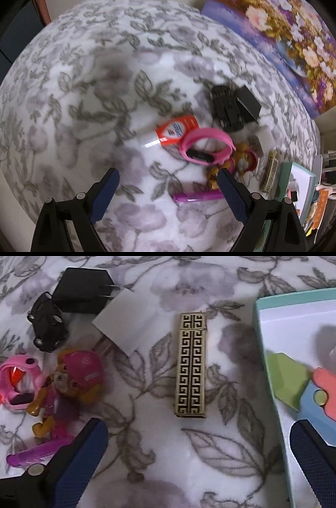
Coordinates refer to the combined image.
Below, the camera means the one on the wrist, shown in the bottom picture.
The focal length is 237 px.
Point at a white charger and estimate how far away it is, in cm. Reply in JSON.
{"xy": [127, 327], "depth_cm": 17.5}
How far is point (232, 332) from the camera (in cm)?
18.9
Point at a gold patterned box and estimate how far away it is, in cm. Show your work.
Position in the image: (191, 365)
Edges: (176, 364), (205, 365)
Apparent span = sqrt((205 - 176)^2 + (365 - 364)^2) = 29 px
Physical span ≈ 2.0 cm
Depth = focal length * physical span / apparent span = 237 * 2.0 / 29 = 16.3 cm
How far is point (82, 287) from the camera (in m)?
0.197
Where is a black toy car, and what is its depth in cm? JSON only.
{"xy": [48, 324], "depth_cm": 18.3}
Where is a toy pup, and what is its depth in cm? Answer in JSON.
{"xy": [74, 390], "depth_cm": 16.0}
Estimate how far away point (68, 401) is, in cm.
16.1
